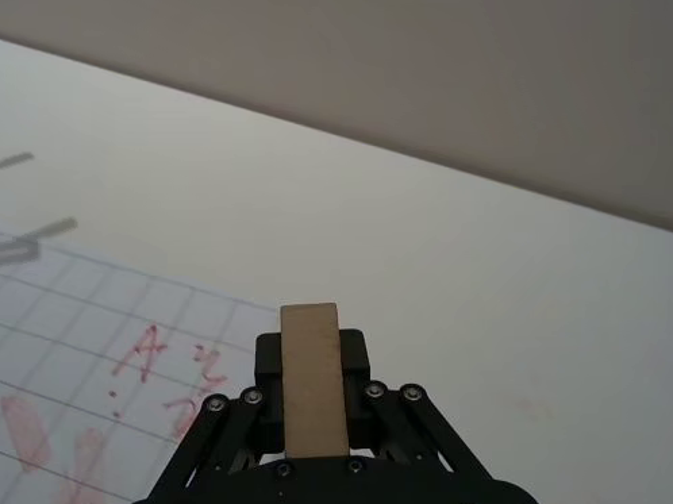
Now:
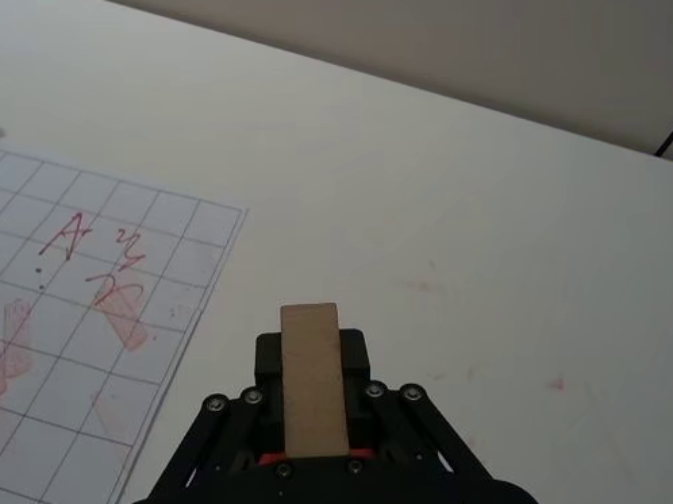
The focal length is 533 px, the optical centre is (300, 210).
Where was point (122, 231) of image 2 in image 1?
[199, 348]
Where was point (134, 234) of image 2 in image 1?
[213, 351]
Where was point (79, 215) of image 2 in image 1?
[153, 328]
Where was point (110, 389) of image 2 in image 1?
out of view
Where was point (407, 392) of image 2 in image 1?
on the gripper
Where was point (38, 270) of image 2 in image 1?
[112, 394]
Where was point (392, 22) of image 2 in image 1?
[466, 117]
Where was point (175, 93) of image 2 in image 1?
[247, 192]
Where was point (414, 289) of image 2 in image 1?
[520, 420]
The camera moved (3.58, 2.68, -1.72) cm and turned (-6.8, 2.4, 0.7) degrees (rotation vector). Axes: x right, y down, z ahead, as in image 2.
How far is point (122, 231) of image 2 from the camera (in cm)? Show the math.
In image 1: (199, 348)
Lens distortion: small
With the camera's turn undone = (199, 348) rotated by (6.8, -2.4, -0.7) degrees = (180, 284)
Shift in x = 180 - 122 = 58 px
Pixels from centre = 180 - 300 = -120 px
Depth = (focal length × move right - pixels from centre × move ahead) / shift = (533 × 3.58 - (-120) × (-1.72)) / 58 = (1908.14 - 206.4) / 58 = 1701.74 / 58 = 29.3 cm
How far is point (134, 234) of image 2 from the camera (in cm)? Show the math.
In image 1: (213, 351)
Lens distortion: small
With the camera's turn undone = (213, 351) rotated by (6.8, -2.4, -0.7) degrees = (194, 287)
Shift in x = 194 - 134 = 60 px
Pixels from centre = 194 - 300 = -106 px
Depth = (focal length × move right - pixels from centre × move ahead) / shift = (533 × 3.58 - (-106) × (-1.72)) / 60 = (1908.14 - 182.32) / 60 = 1725.82 / 60 = 28.8 cm
